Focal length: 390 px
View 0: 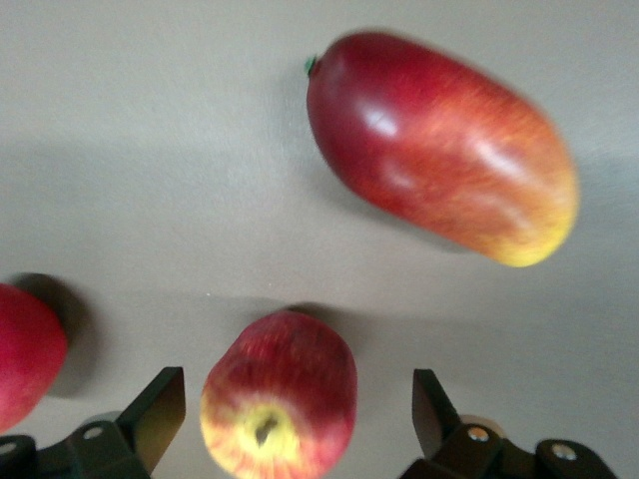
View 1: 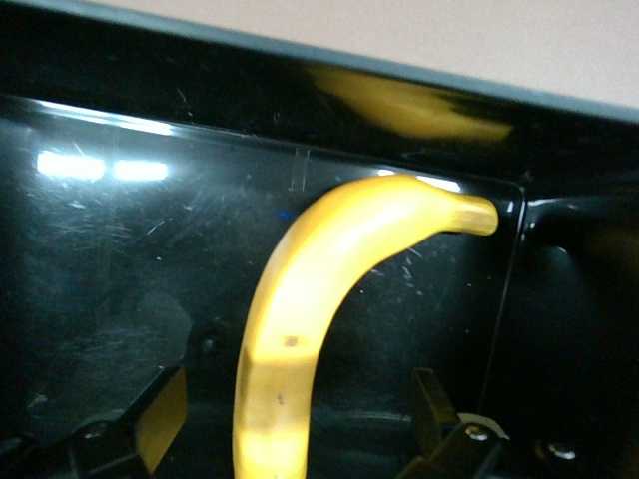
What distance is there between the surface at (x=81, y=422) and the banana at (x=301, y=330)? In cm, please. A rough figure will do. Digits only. 14
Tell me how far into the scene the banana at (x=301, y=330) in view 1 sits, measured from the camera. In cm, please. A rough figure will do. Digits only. 16
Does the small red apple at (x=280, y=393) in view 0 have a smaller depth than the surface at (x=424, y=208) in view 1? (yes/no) Yes
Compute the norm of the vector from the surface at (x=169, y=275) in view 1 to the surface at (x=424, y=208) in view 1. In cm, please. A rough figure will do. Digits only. 13
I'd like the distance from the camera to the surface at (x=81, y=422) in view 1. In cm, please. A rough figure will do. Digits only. 20
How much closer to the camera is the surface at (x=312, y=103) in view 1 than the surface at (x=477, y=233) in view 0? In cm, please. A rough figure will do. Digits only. 2
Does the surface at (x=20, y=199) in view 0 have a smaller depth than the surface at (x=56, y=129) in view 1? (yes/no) No
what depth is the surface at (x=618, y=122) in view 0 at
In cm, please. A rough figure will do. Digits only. 17
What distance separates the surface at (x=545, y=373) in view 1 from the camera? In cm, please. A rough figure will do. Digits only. 18
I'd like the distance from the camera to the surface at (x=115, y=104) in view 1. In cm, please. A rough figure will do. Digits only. 17
